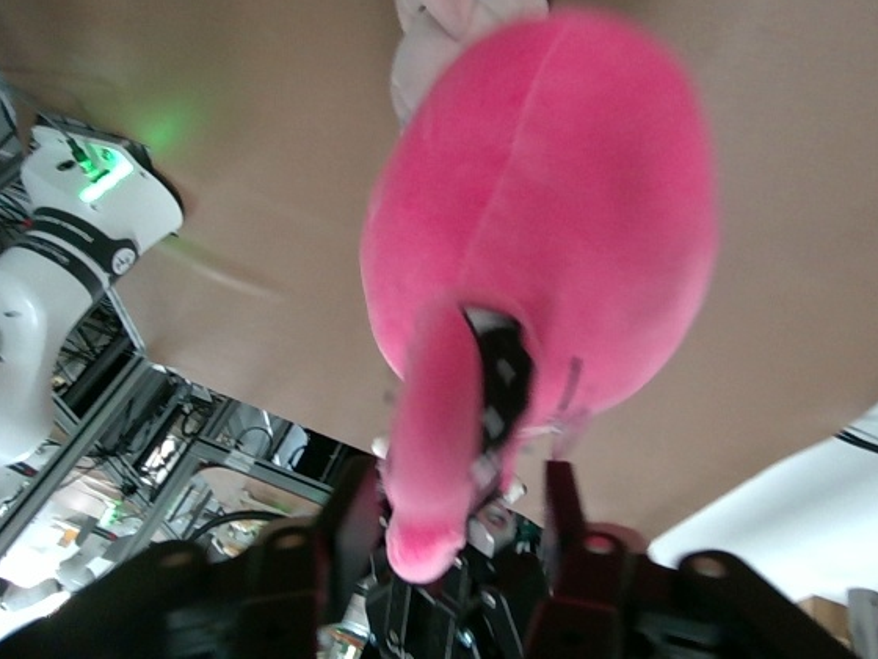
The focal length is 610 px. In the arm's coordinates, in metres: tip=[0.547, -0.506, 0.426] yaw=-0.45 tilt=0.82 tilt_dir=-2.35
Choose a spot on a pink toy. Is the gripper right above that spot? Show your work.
Pink toy: pixel (546, 196)
Going straight down, the gripper lands at: (506, 392)
Offset right in the picture ≈ -0.010 m (measured parallel to the ground, though from here the point appears right of the landing spot)
Offset up in the picture ≈ 0.014 m
Picture right, in the arm's axes = (cos(yaw), sin(yaw)) = (cos(-0.45), sin(-0.45)) = (0.900, -0.435)
Picture up, in the arm's axes = (-sin(yaw), cos(yaw)) = (0.435, 0.900)
Move = offset right × picture right + offset up × picture up = -0.010 × (0.900, -0.435) + 0.014 × (0.435, 0.900) = (-0.003, 0.017) m
Target = tip + move = (0.547, -0.506) + (-0.003, 0.017) = (0.544, -0.489) m
Distance to move = √((-0.003)² + 0.017²) = 0.017 m
Lined up (within 0.02 m)? 0.017 < 0.02, so yes
